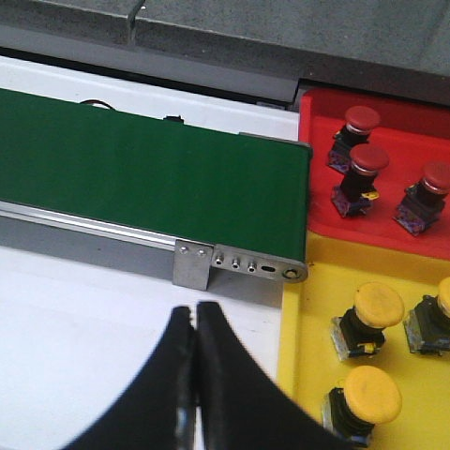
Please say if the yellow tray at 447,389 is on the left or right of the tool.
That's right.
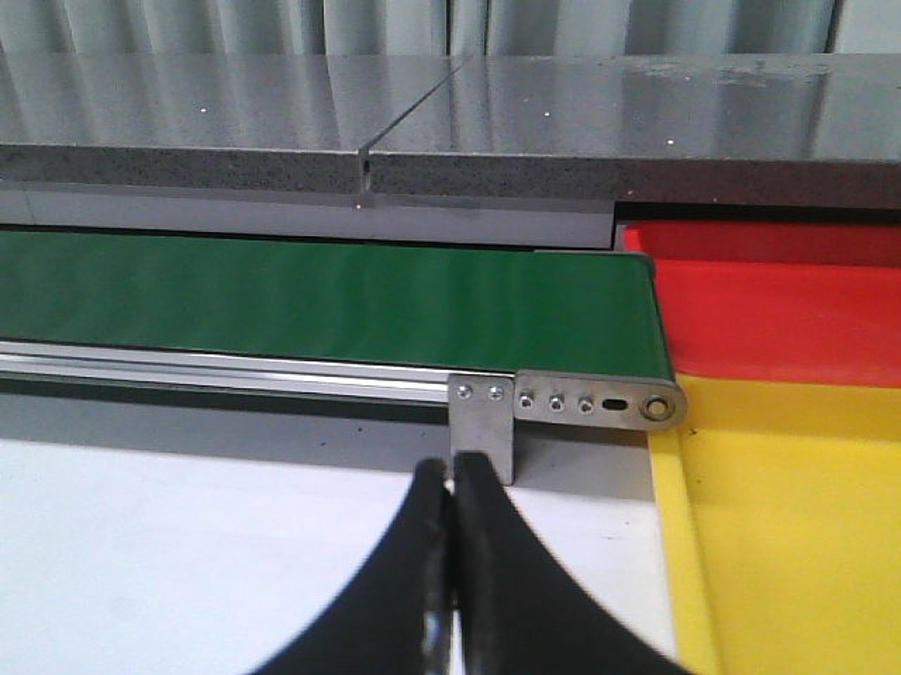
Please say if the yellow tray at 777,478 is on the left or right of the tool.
That's right.
